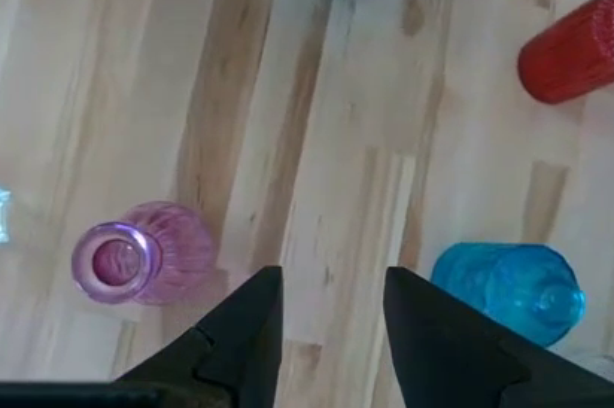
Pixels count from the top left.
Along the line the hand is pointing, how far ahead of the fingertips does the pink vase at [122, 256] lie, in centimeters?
8.4 cm
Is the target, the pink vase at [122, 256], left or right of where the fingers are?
left
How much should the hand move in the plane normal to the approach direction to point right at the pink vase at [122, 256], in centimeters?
8.3 cm left and 3.3 cm down
